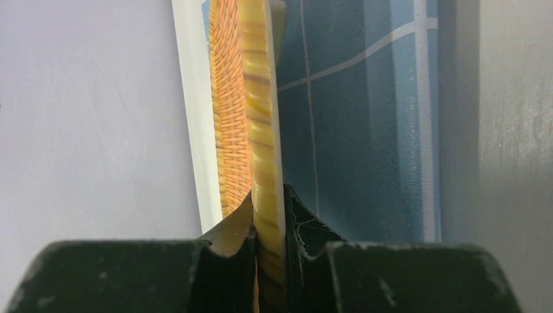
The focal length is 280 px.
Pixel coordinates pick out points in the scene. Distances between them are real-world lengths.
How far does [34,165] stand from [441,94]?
2.597ft

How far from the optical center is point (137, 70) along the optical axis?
67.9cm

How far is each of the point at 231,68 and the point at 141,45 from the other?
605 mm

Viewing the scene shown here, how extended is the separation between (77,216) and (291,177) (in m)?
0.686

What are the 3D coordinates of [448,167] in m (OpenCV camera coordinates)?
(0.051, 0.003, 0.082)

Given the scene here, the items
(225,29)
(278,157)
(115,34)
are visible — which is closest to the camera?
(278,157)

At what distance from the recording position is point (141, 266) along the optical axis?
3.3 cm

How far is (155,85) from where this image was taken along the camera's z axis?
699 millimetres

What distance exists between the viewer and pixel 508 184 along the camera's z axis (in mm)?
69

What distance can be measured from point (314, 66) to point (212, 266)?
0.127 metres

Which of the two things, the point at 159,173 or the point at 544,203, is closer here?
the point at 544,203

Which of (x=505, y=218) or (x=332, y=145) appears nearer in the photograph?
(x=505, y=218)

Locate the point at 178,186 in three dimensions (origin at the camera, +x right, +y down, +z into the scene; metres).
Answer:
(-0.257, 0.076, 0.749)

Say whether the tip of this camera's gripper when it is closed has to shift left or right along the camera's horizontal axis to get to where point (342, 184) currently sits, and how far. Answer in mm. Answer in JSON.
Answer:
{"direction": "right", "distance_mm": 33}

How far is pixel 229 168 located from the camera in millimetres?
239

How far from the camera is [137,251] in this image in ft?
0.111

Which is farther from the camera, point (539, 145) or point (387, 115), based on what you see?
point (387, 115)

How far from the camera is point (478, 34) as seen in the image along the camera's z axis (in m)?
0.069

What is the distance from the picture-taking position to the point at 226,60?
19.9 cm

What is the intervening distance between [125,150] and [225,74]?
583 mm

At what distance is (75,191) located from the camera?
0.655 metres

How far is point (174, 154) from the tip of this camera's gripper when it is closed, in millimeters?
643

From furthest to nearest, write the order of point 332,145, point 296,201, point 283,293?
point 332,145 > point 296,201 > point 283,293

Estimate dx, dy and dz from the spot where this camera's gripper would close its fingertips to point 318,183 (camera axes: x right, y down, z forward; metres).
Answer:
(0.025, -0.003, 0.005)

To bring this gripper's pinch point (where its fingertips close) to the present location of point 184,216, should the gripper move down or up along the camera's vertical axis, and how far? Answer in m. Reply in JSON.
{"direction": "down", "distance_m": 0.145}

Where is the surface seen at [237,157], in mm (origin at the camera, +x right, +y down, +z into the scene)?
(-28, 0, 211)

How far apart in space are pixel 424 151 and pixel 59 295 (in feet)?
0.299
